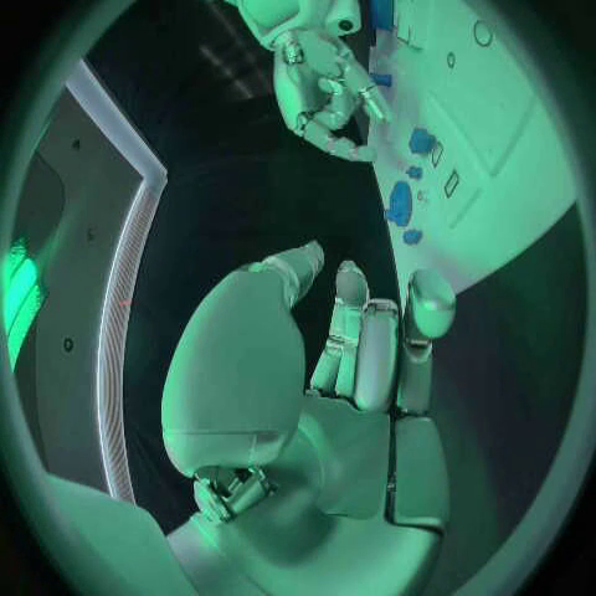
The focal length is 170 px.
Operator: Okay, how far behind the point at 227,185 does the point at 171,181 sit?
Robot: 238 mm
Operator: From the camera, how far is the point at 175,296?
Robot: 873 mm
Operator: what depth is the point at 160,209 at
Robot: 1171 mm
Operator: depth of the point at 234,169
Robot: 1044 mm
